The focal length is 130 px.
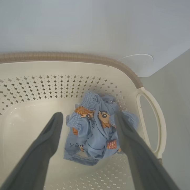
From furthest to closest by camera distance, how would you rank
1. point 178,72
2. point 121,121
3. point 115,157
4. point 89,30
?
point 178,72, point 115,157, point 89,30, point 121,121

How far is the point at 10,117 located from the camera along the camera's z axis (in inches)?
10.97

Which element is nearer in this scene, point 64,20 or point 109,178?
point 64,20

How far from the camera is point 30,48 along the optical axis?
170 millimetres

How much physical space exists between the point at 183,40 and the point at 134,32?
0.381ft

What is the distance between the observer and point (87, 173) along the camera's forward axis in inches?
10.86

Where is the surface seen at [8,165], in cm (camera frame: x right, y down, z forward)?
(-17.3, 14.2, 25.3)

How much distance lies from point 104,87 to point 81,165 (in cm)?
17.8

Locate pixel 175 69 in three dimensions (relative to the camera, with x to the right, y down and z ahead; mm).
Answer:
(282, -90, 456)

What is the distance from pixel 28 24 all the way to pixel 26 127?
0.748 feet

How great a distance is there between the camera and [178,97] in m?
0.423

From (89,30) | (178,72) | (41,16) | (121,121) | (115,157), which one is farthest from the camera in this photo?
(178,72)

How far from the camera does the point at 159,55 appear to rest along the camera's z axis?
0.906 ft

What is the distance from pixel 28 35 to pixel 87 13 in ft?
0.239

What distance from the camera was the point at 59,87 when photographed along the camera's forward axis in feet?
0.879

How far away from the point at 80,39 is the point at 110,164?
0.247 metres

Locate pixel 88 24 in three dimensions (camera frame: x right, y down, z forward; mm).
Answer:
(-8, -84, 152)

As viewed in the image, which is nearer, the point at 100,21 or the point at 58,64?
the point at 100,21

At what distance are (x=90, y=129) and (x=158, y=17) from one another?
0.630 feet

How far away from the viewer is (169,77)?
0.438 meters

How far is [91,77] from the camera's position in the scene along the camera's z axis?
252 mm

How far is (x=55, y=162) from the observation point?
0.283 meters

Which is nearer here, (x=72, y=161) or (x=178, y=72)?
(x=72, y=161)
